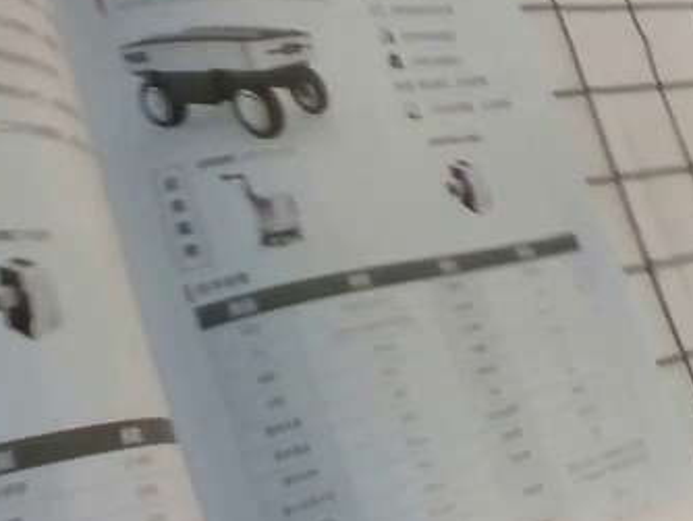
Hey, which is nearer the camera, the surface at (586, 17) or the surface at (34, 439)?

the surface at (34, 439)

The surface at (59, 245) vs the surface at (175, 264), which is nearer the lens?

the surface at (59, 245)

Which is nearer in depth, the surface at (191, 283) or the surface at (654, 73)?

the surface at (191, 283)

